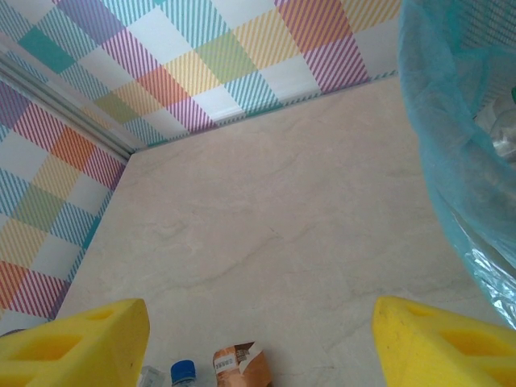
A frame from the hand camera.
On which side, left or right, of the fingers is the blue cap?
For the blue cap, it's left.
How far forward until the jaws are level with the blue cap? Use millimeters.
193 millimeters in the pointing direction.
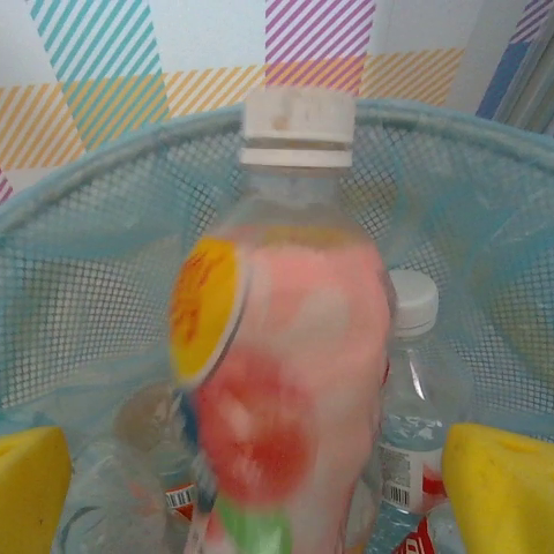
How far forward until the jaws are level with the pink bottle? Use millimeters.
18 millimeters in the pointing direction.
